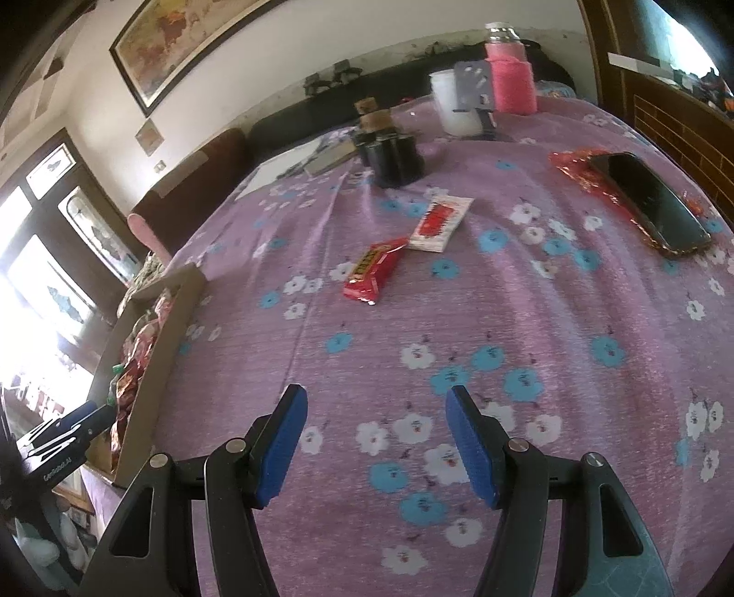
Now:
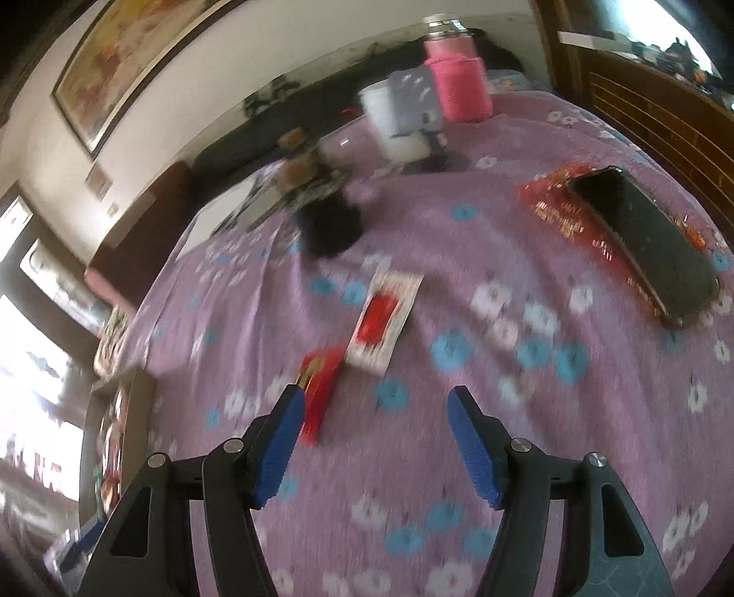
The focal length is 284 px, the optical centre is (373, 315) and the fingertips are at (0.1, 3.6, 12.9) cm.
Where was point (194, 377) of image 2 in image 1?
[253, 273]
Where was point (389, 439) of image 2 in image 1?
[441, 297]
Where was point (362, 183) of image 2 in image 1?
[425, 145]
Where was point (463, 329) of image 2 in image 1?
[503, 230]
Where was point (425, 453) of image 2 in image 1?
[472, 309]
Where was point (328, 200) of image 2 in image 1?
[403, 142]
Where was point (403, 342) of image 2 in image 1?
[456, 235]
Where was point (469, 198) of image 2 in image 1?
[510, 158]
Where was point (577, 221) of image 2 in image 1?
[594, 181]
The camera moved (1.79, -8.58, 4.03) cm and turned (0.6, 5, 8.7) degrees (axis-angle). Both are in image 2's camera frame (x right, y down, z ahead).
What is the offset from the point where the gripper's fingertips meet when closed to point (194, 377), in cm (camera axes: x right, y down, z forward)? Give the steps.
Match in image 1: (253, 273)
Lens distortion: too large to triangulate
Depth ≈ 24.5 cm
Right of the camera ≈ -18.6 cm
Down from the camera ≈ 6.4 cm
From the fingertips = (right, down, depth) − fingertips = (-18.6, 6.4, 24.5) − (0.1, 3.6, 12.9) = (-18.7, 2.8, 11.6) cm
Would the fingertips close on that exact spot? no
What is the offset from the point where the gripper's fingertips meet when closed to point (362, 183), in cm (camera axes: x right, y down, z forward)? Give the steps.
Match in image 1: (425, 145)
Lens distortion: too large to triangulate
Depth ≈ 29.7 cm
Right of the camera ≈ -1.3 cm
Down from the camera ≈ -14.9 cm
From the fingertips = (right, down, depth) − fingertips = (-1.3, -14.9, 29.7) − (0.1, 3.6, 12.9) = (-1.4, -18.5, 16.8) cm
Would the fingertips close on that exact spot? no
